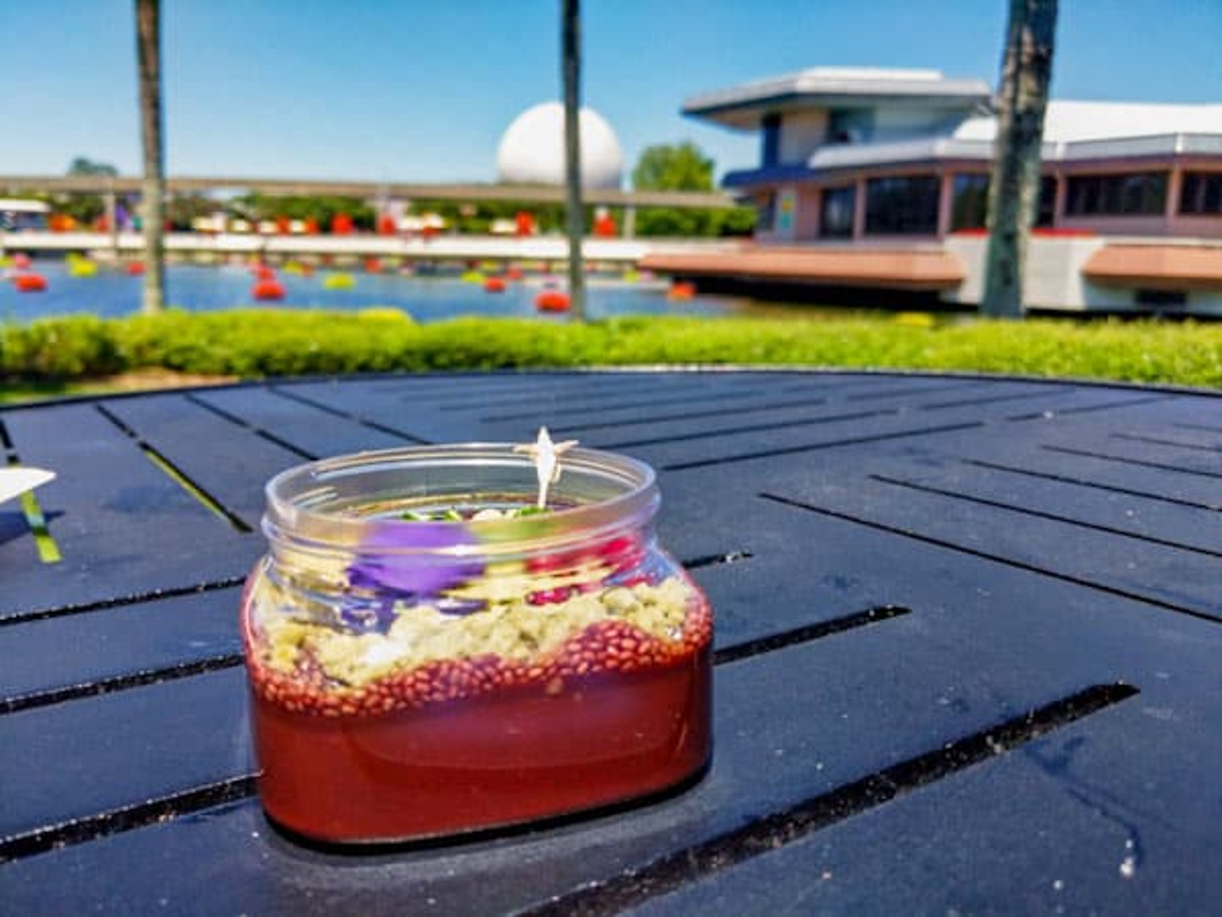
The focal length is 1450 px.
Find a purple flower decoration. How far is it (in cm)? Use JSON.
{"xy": [406, 569], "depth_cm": 27.1}
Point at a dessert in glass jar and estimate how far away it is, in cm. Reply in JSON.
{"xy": [467, 644], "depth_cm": 27.0}
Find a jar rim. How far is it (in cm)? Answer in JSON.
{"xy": [557, 524], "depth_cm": 27.5}
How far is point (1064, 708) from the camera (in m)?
0.35
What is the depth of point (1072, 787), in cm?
30.7
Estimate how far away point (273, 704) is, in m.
0.27
